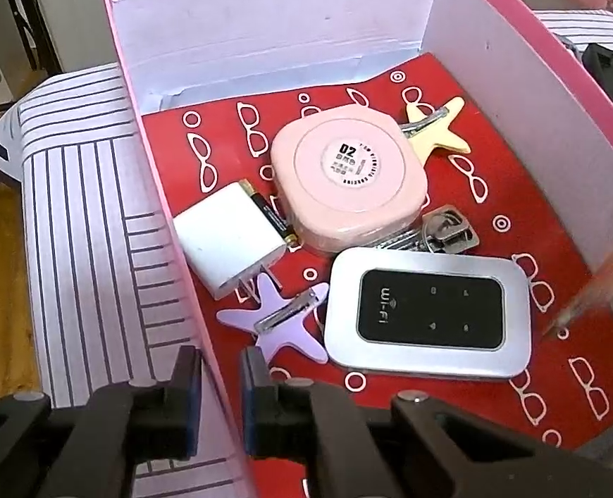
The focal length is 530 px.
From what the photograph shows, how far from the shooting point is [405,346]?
23.3 cm

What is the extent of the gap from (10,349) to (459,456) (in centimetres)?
101.0

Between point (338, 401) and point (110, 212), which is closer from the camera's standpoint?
point (338, 401)

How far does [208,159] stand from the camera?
0.286m

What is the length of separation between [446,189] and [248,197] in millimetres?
110

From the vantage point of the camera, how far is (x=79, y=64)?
1.028 m

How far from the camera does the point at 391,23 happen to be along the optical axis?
312 millimetres

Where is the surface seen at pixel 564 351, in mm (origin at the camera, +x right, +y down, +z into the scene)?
(131, 51, 238)

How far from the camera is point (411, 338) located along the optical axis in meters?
0.235

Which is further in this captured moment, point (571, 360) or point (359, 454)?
point (571, 360)

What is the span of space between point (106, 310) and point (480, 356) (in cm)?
18.1

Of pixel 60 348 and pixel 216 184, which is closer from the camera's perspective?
pixel 60 348

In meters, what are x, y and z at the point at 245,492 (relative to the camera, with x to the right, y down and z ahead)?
(-0.022, 0.102, 0.202)

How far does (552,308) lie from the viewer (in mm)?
250

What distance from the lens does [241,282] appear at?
24.7 centimetres

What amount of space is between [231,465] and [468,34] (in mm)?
271

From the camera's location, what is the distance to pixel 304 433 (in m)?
0.095

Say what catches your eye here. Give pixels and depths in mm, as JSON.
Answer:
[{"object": "purple star clip", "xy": [280, 325], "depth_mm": 241}, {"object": "round pink case", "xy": [350, 168], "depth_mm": 265}, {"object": "yellow star clip", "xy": [434, 126], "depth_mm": 293}, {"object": "silver Wi-Fi router", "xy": [428, 325], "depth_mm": 237}, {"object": "white charger", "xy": [230, 237], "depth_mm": 248}, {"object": "striped table", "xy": [75, 239], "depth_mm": 264}]
